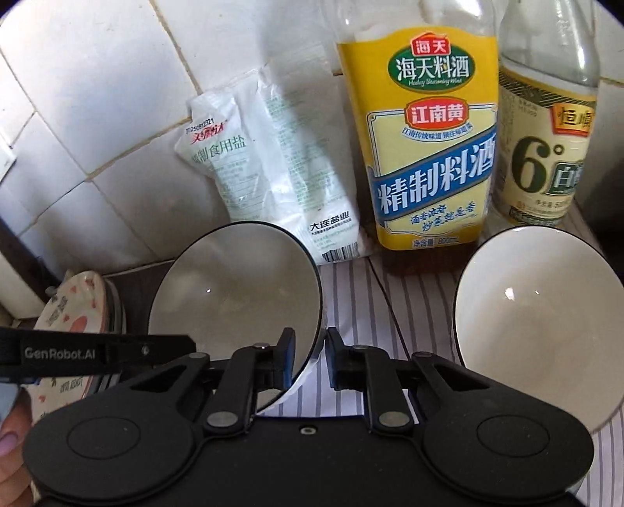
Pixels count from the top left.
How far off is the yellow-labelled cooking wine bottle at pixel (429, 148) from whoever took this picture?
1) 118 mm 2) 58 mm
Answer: 1
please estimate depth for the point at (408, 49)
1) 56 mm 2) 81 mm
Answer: 2
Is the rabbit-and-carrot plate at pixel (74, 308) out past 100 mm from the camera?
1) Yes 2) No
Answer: 1
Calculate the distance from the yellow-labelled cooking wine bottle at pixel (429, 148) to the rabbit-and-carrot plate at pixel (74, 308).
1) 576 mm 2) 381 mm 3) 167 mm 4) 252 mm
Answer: 2
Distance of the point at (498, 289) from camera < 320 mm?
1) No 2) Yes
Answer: 2
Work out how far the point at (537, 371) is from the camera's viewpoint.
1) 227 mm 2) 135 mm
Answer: 2
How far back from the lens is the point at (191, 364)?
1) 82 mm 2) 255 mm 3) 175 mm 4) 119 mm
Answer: 1
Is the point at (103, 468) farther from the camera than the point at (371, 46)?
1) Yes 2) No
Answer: 2
